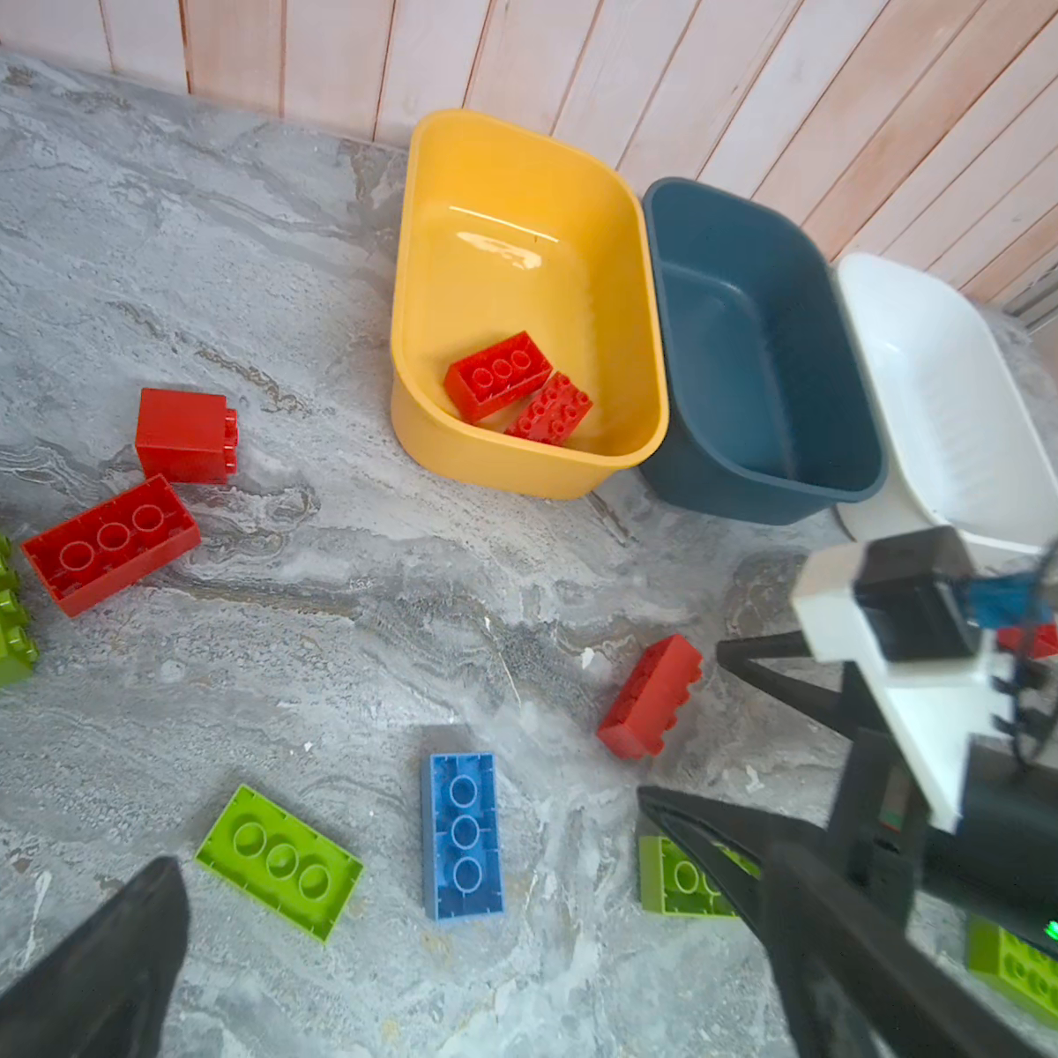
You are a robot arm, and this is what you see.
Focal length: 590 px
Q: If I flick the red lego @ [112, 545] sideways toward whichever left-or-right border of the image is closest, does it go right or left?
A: left
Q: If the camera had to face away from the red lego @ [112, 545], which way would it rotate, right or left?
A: right
